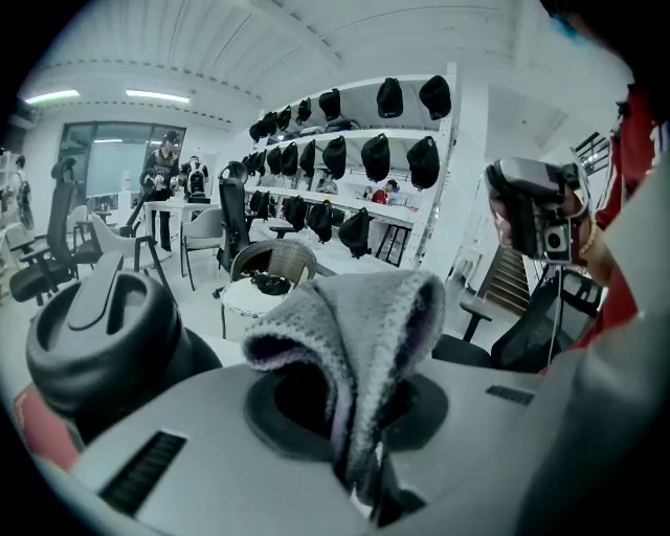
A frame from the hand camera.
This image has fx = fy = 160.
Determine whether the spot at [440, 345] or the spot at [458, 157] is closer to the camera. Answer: the spot at [440, 345]
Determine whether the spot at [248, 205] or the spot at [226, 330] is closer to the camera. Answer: the spot at [226, 330]
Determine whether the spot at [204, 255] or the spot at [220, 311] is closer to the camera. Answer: the spot at [220, 311]
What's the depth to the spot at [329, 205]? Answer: around 93.8 centimetres
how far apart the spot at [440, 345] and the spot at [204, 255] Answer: around 287.4 centimetres
